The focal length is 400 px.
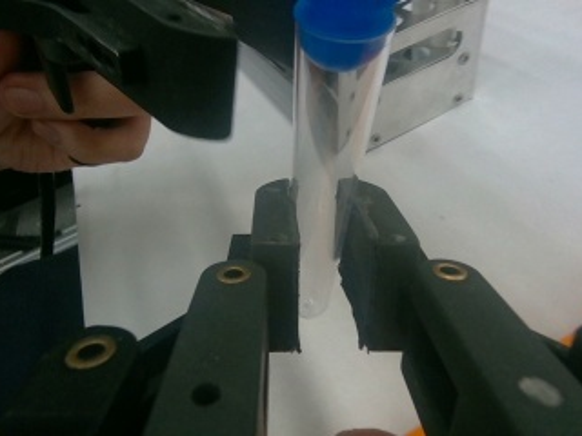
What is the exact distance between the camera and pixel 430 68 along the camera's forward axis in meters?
0.253

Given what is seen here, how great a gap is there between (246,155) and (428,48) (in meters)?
0.145

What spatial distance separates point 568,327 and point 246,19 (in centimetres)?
18.1

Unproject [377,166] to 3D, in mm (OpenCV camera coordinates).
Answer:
(58, -35, 265)

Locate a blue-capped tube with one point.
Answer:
(322,155)

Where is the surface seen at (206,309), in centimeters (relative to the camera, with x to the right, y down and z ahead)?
(-1.4, 1.5, 6.3)

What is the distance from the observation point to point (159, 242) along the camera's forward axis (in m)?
0.262

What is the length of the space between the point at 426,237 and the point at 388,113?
0.295ft

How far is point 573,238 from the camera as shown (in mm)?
200

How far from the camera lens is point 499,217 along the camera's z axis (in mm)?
219

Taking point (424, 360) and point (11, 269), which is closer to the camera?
point (424, 360)

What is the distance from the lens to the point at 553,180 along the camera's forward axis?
226 mm

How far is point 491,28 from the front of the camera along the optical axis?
347 millimetres

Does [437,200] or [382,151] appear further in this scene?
[382,151]

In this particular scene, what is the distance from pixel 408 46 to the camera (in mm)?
238

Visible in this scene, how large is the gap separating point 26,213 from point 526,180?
58.41 inches

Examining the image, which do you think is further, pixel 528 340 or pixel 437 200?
pixel 437 200

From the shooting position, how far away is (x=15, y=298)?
305mm
